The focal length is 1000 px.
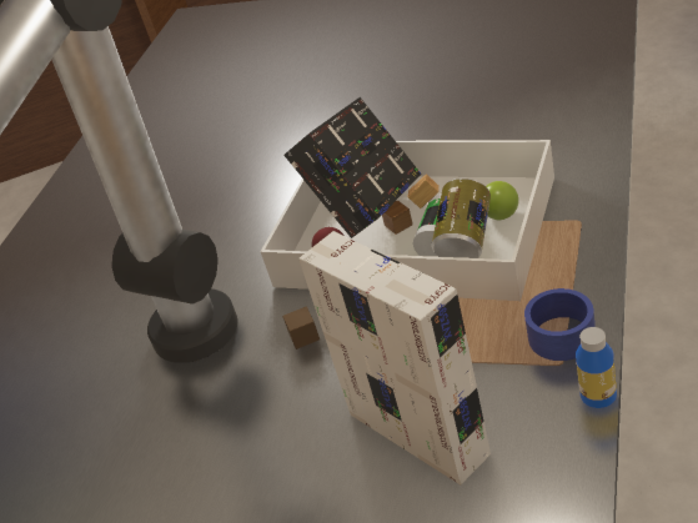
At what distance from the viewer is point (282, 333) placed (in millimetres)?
1510

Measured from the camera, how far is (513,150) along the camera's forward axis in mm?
1635

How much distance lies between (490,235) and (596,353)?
392mm

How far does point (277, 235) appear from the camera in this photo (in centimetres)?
159.2

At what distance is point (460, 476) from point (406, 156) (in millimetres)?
624

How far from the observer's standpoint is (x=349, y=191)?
1.495 m

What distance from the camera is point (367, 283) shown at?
1.114m

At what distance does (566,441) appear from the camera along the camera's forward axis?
4.074 ft

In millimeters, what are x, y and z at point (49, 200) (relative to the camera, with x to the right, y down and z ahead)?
(-590, -121, 1961)

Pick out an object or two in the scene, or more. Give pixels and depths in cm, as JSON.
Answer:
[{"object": "cube", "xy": [301, 327], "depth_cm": 145.6}, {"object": "box", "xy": [353, 166], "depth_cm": 152.1}]

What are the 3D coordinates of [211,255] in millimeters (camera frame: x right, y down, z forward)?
(-203, -9, 1469)

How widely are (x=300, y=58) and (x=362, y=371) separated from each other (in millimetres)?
1123

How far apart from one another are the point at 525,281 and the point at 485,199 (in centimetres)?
13.5

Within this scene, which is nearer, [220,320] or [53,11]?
[53,11]

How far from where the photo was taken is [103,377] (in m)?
1.525

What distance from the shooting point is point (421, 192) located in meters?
1.577

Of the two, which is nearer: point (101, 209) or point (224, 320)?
point (224, 320)
